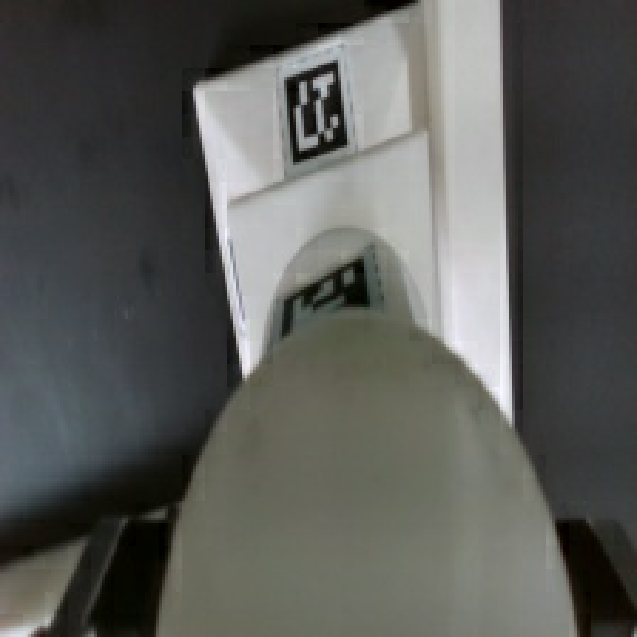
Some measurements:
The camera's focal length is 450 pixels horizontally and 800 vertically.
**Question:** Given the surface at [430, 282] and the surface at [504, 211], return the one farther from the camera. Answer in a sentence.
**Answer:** The surface at [504, 211] is more distant.

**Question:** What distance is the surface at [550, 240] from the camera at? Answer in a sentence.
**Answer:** Its depth is about 19.5 centimetres.

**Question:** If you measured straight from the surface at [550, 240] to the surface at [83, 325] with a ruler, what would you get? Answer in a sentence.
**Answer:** My estimate is 20.1 centimetres.

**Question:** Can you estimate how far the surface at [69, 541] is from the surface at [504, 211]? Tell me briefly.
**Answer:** Approximately 20.9 centimetres.

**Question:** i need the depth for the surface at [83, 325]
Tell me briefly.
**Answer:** About 19.3 centimetres from the camera.

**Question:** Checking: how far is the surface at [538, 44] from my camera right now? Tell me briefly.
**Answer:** About 17.8 centimetres from the camera.

